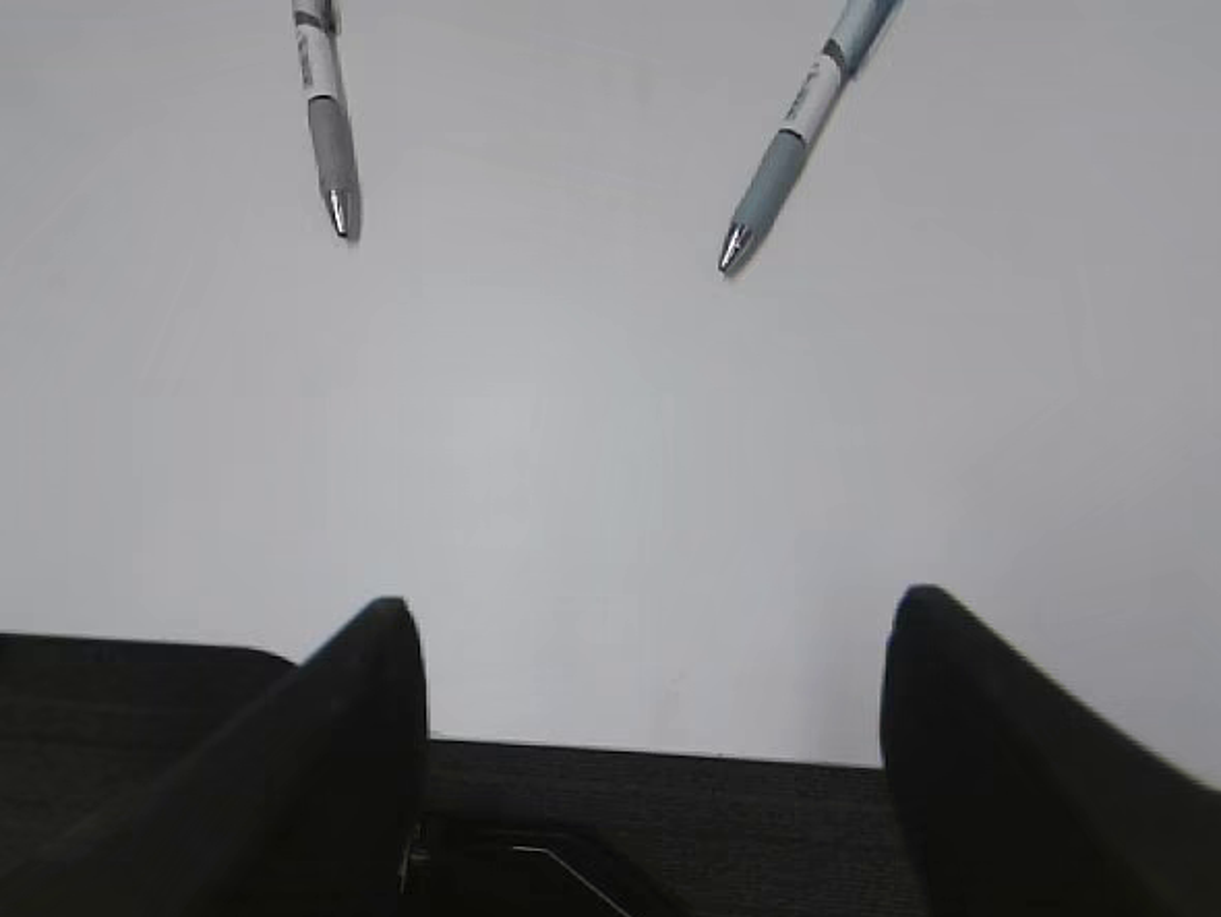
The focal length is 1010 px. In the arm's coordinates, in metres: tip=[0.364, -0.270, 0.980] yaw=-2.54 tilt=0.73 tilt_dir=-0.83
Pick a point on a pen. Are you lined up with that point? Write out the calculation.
Pen: pixel (849, 40)
Spot straight below the gripper: (719, 726)
Gap right in the image ≈ 0.051 m
Gap up in the image ≈ 0.233 m
Image right, in the arm's axes = (cos(yaw), sin(yaw)) = (cos(-2.54), sin(-2.54)) = (-0.824, -0.566)
Image up, in the arm's axes = (-sin(yaw), cos(yaw)) = (0.566, -0.824)
Move = gap right * image right + gap up * image up = 0.051 * (-0.824, -0.566) + 0.233 * (0.566, -0.824) = (0.090, -0.221) m
Target = tip + move = (0.364, -0.270) + (0.090, -0.221) = (0.454, -0.491) m
Distance to move = sqrt(0.090^2 + (-0.221)^2) = 0.239 m
Lined up (within 0.02 m)? 0.239 >= 0.02, so no
